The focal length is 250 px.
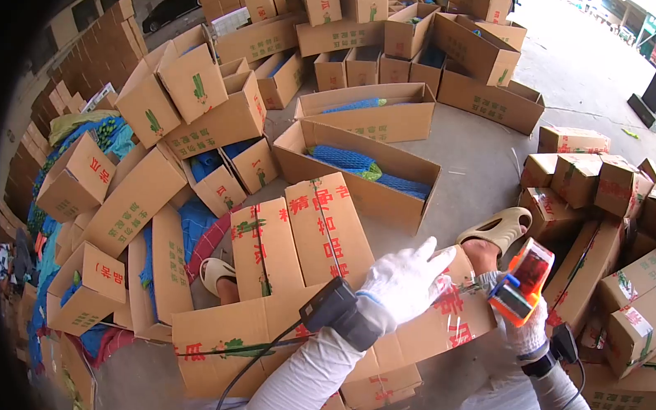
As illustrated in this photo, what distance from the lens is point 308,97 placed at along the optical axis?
99.6cm

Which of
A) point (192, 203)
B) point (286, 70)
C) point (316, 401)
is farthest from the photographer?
point (286, 70)

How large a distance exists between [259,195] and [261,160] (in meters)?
0.14

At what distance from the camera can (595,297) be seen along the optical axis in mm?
381

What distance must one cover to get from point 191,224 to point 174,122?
16.88 inches

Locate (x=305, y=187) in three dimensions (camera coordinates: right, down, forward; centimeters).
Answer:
(-5.7, -4.4, 63.0)

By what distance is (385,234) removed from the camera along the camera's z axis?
29.96 inches

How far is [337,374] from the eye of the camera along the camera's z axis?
249 millimetres

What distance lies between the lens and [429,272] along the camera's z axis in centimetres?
32.6

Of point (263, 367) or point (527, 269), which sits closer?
point (527, 269)

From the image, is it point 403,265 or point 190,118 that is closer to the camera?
point 403,265

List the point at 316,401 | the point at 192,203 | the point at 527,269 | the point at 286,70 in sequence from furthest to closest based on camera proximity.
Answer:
the point at 286,70 → the point at 192,203 → the point at 527,269 → the point at 316,401

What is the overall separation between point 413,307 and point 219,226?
788mm

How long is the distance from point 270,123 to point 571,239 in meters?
1.34

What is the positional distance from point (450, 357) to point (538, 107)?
112.1 cm

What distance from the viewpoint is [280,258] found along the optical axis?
537mm

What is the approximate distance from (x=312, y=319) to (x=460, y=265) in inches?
9.57

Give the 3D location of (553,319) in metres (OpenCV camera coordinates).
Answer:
(0.578, 0.298, 0.413)

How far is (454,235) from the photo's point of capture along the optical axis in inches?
30.00

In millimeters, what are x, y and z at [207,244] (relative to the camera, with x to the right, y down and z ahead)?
(-449, 133, 851)

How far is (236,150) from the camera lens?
2.978ft

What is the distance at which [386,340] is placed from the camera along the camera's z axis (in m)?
0.31

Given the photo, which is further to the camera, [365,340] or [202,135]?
[202,135]
